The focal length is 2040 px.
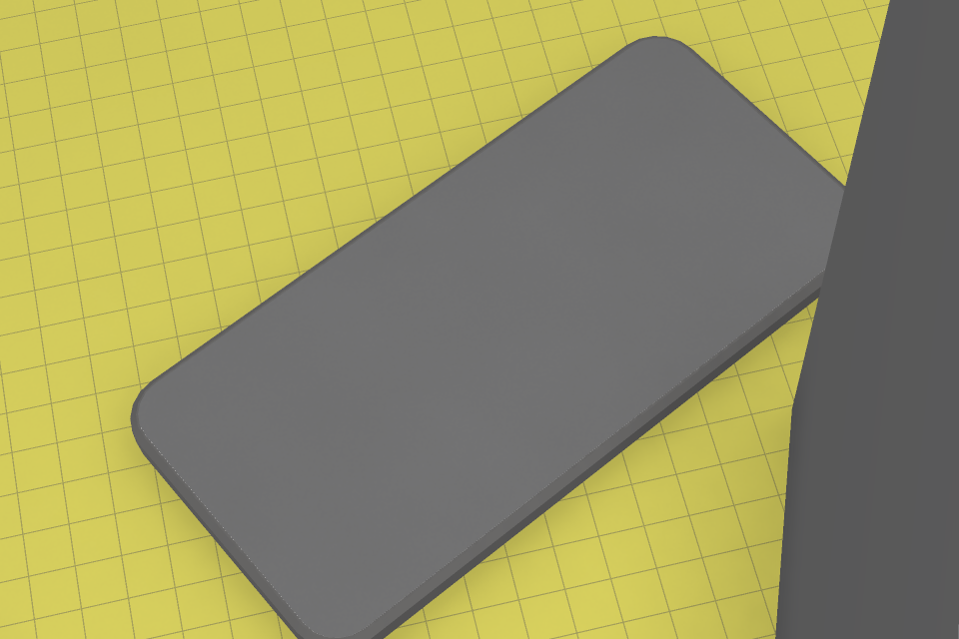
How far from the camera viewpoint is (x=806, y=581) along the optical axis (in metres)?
0.355

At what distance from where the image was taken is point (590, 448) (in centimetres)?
42.9

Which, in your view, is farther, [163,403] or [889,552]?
[163,403]

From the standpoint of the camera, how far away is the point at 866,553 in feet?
0.874

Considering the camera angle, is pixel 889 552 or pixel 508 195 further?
pixel 508 195

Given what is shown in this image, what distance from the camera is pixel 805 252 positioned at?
1.480ft

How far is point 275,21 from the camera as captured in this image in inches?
19.55

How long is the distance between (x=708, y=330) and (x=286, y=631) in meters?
0.111

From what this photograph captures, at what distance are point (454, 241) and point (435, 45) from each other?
6.1 centimetres

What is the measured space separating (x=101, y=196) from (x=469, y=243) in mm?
88

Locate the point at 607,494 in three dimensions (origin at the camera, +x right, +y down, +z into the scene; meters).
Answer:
(0.027, 0.037, 0.433)

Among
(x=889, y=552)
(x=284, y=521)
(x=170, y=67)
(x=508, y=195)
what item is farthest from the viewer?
(x=170, y=67)

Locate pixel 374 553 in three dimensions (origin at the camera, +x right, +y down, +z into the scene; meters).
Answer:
(-0.022, 0.048, 0.419)

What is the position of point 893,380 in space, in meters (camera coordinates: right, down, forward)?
(0.052, 0.008, 0.257)

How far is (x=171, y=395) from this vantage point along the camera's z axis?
0.438 meters

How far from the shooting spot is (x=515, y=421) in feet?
1.419

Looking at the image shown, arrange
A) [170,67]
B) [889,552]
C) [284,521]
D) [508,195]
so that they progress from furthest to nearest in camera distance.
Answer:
[170,67], [508,195], [284,521], [889,552]

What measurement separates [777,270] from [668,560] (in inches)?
2.79

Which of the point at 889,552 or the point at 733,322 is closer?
the point at 889,552

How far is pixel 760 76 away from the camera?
0.485 metres

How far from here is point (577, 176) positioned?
18.21 inches

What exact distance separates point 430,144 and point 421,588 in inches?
4.51

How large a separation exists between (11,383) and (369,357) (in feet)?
0.262
